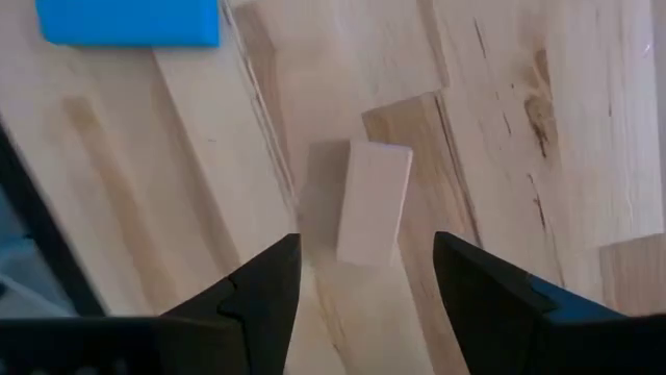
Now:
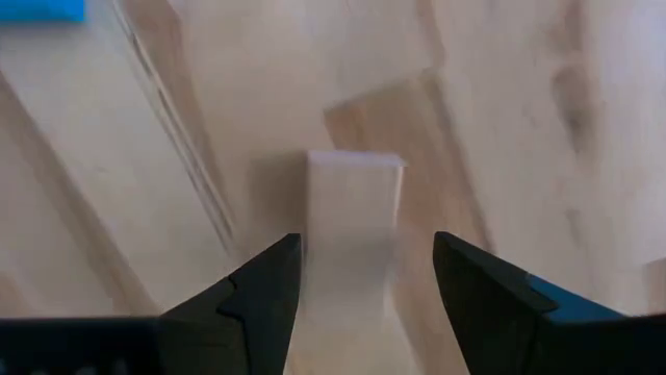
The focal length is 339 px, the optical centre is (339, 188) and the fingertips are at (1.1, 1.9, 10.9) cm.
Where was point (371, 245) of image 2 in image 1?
[386, 208]
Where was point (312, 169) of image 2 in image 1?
[351, 153]
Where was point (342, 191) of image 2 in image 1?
[371, 168]
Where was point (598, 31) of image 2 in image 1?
[558, 72]
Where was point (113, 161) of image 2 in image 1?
[220, 137]
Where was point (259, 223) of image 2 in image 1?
[311, 187]
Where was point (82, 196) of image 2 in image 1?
[196, 157]
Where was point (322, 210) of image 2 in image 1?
[354, 183]
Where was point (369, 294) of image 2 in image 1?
[382, 247]
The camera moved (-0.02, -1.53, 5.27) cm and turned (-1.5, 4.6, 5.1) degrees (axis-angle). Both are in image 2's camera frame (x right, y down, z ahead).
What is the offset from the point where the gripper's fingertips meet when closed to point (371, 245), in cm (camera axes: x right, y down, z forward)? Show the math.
Same point in image 1: (386, 208)
Lens distortion: small
Corrected for the turn = (386, 208) rotated by (1.5, -4.6, -5.1) degrees = (360, 196)
Disparity in y = 196 - 245 = -49 px
Pixels from centre = 196 - 188 = 8 px
Depth = (focal length * move down - pixels from centre * move ahead) / disparity = (339 * (-1.53) - 8 * 5.27) / (-49) = (-518.67 - 42.16) / (-49) = -560.83 / (-49) = 11.4 cm
Right of the camera = (x - centre x) * depth / focal length = (371 - 339) * 11.4 / 339 = 1.1 cm
Down from the camera = (y - centre y) * depth / focal length = (245 - 188) * 11.4 / 339 = 1.9 cm
Offset = (right, down, depth) - fingertips = (1.1, 1.9, 11.4) - (1.1, 1.9, 10.9) = (0.0, 0.0, 0.5) cm
Between the fingers? yes
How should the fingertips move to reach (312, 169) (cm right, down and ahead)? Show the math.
Same point in image 1: (351, 153)
Lens distortion: small
Corrected for the turn = (351, 153) rotated by (1.5, -4.6, -5.1) degrees = (320, 144)
Disparity in y = 144 - 169 = -25 px
Pixels from centre = 144 - 188 = -44 px
Depth = (focal length * move down - pixels from centre * move ahead) / disparity = (339 * (-1.53) - (-44) * 5.27) / (-25) = (-518.67 - (-231.88)) / (-25) = -286.79 / (-25) = 11.5 cm
Right of the camera = (x - centre x) * depth / focal length = (312 - 339) * 11.5 / 339 = -0.9 cm
Down from the camera = (y - centre y) * depth / focal length = (169 - 188) * 11.5 / 339 = -0.6 cm
Offset = (right, down, depth) - fingertips = (-0.9, -0.6, 11.5) - (1.1, 1.9, 10.9) = (-2.0, -2.5, 0.6) cm
Between the fingers? no
